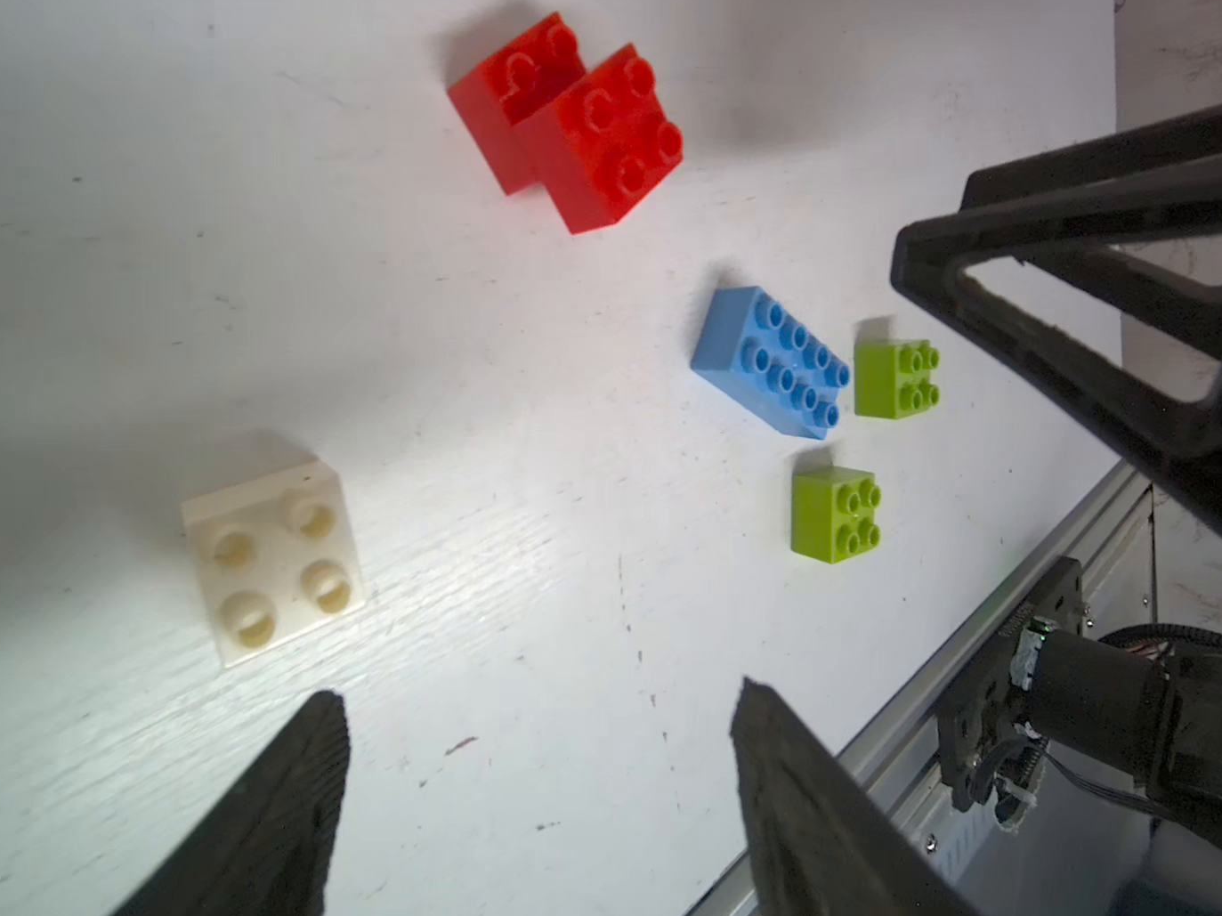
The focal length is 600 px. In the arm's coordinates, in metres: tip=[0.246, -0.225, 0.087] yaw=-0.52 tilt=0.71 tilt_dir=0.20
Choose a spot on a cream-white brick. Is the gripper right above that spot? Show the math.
Cream-white brick: pixel (272, 564)
Where the gripper would land: (392, 576)
Gap right in the picture ≈ -0.032 m
Gap up in the picture ≈ 0.014 m
Picture right, in the arm's axes = (cos(yaw), sin(yaw)) = (cos(-0.52), sin(-0.52)) = (0.868, -0.497)
Picture up, in the arm's axes = (-sin(yaw), cos(yaw)) = (0.497, 0.868)
Move = gap right × picture right + gap up × picture up = -0.032 × (0.868, -0.497) + 0.014 × (0.497, 0.868) = (-0.021, 0.028) m
Target = tip + move = (0.246, -0.225) + (-0.021, 0.028) = (0.225, -0.197) m
Distance to move = √((-0.021)² + 0.028²) = 0.035 m
Lined up (within 0.02 m)? 0.035 ≥ 0.02, so no
